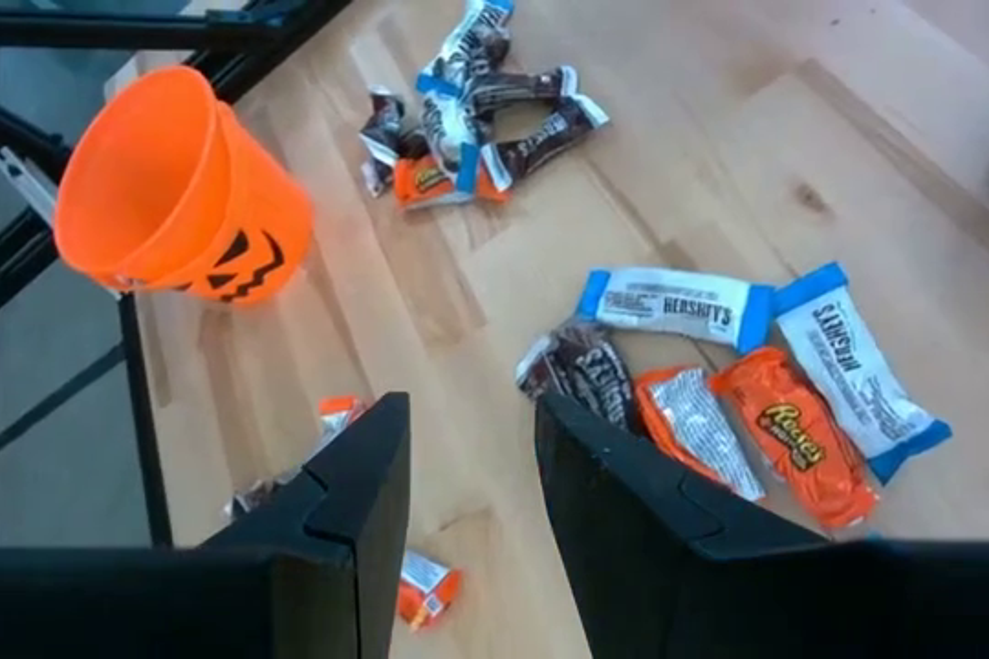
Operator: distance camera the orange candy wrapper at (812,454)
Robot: 24.8 centimeters
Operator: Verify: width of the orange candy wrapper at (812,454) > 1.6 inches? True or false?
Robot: false
